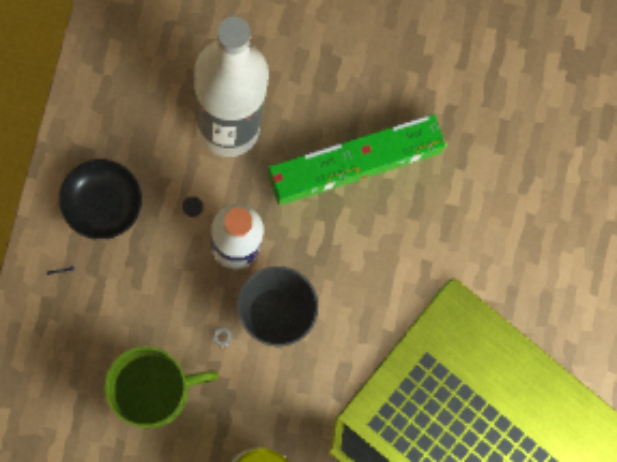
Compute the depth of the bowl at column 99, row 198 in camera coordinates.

4.2 ft

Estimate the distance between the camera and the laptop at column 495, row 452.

4.1 ft

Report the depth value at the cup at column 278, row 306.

4.2 ft

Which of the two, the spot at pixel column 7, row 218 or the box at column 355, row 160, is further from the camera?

the spot at pixel column 7, row 218

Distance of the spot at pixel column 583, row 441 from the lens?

4.2 ft

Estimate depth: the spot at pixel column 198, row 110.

3.9 ft

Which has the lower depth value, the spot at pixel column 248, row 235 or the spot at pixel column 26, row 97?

the spot at pixel column 248, row 235

